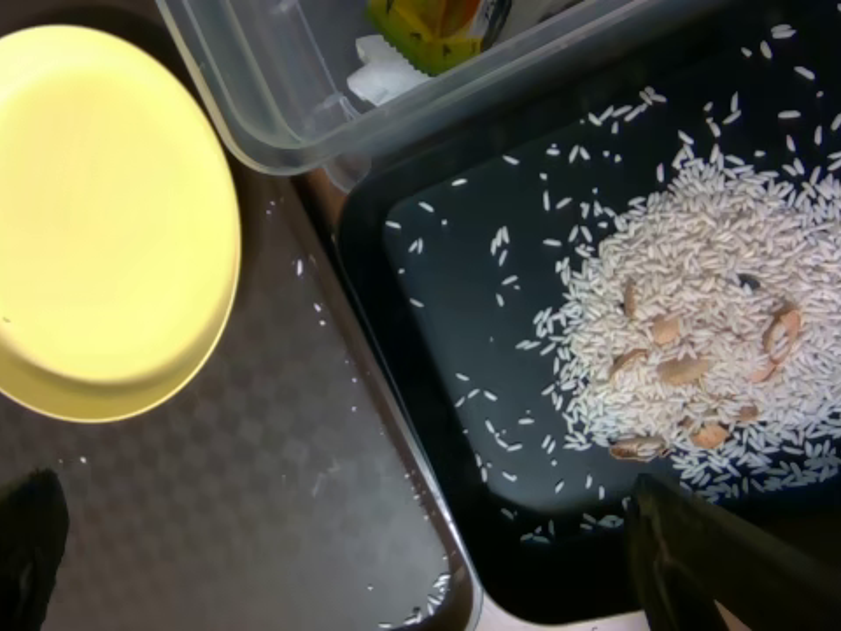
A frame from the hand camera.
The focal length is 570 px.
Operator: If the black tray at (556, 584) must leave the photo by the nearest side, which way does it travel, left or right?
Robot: right
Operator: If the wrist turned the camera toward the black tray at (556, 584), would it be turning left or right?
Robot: right
